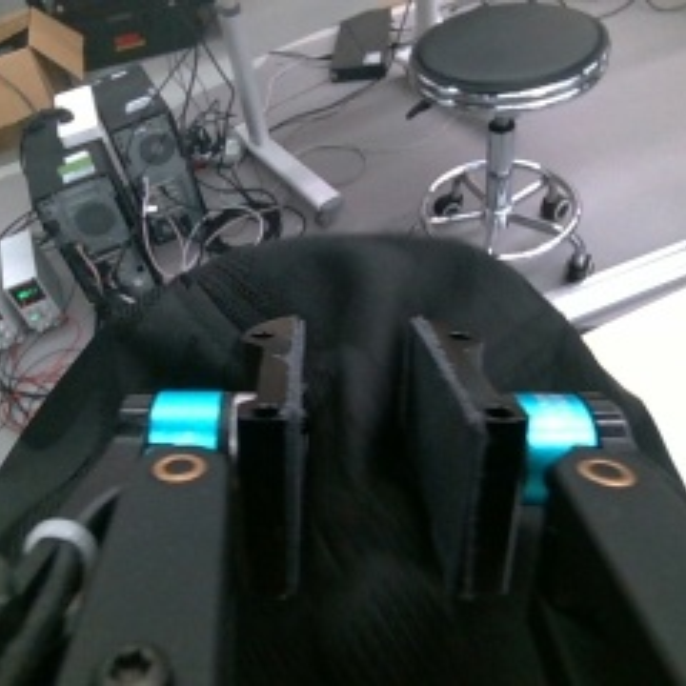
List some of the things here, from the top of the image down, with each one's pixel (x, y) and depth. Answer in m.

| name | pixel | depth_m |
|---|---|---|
| black flat box | [364, 41] | 2.102 |
| black fabric | [515, 47] | 1.010 |
| black round stool | [507, 61] | 0.989 |
| black computer tower | [147, 141] | 1.416 |
| black computer tower | [78, 195] | 1.234 |
| white power supply | [30, 281] | 1.371 |
| blue tape roll | [178, 418] | 0.099 |

